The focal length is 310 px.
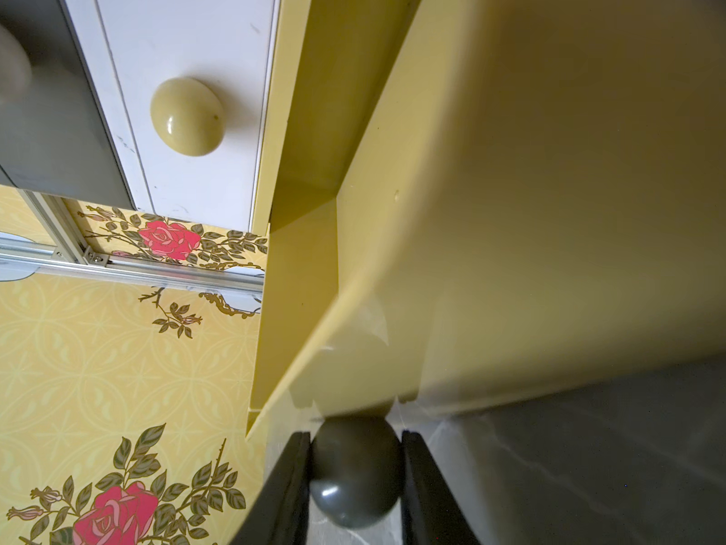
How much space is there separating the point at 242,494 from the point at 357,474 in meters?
0.634

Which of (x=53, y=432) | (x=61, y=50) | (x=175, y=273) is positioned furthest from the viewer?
(x=175, y=273)

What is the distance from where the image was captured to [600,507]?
6.5 centimetres

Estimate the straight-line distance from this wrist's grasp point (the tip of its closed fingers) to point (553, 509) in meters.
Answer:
0.052

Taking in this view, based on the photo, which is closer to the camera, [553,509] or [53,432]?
[553,509]

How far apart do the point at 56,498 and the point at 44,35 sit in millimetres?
666

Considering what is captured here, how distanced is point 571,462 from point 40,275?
0.869 meters

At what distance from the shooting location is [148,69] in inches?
4.87

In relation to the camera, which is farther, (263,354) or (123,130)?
(263,354)

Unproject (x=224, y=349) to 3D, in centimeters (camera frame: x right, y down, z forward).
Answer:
(-30.7, 16.0, 66.7)

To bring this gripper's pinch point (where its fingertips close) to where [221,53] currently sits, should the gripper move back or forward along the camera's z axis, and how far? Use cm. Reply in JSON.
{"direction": "forward", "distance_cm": 2.7}

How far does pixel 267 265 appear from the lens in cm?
21.5

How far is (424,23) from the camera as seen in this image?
6.16 inches

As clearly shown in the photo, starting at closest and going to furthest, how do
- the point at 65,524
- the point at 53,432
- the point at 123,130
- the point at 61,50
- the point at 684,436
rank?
the point at 684,436, the point at 61,50, the point at 123,130, the point at 65,524, the point at 53,432

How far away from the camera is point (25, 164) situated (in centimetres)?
15.8

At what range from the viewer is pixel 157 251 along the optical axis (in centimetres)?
63.3

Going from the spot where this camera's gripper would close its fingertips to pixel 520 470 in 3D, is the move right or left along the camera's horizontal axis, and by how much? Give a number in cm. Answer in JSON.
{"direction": "right", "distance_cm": 4.5}

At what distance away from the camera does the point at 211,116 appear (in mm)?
127

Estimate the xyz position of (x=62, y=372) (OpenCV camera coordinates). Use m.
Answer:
(-0.553, 0.171, 0.538)

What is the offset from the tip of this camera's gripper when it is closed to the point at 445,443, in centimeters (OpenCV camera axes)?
(3.3, 0.6, 1.6)

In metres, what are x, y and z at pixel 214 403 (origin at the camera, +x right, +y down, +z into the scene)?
(-0.304, 0.250, 0.612)

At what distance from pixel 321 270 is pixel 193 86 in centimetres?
13.3

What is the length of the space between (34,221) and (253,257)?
1.262 feet

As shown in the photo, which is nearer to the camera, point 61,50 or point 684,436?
point 684,436

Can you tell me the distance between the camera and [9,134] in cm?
14.2

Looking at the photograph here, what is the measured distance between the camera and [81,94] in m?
0.129

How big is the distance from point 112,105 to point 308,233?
0.134 metres
